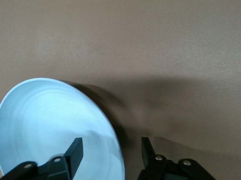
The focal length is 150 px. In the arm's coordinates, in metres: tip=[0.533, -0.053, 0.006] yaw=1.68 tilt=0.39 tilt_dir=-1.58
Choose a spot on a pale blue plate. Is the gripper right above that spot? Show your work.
Pale blue plate: at (49, 123)
Spot straight below the gripper: (113, 141)
Error right in the picture ≈ -0.102 m
Error up in the picture ≈ 0.010 m
Picture right, in the arm's axes = (cos(yaw), sin(yaw)) = (cos(1.68), sin(1.68)) = (-0.109, 0.994)
Picture up, in the arm's axes = (-sin(yaw), cos(yaw)) = (-0.994, -0.109)
Move = error right × picture right + error up × picture up = -0.102 × (-0.109, 0.994) + 0.010 × (-0.994, -0.109) = (0.001, -0.102) m
Goal = tip + move = (0.533, -0.053) + (0.001, -0.102) = (0.534, -0.155) m
Length of the move = √(0.001² + (-0.102)²) = 0.102 m
Lined up (within 0.02 m)? 0.102 ≥ 0.02, so no
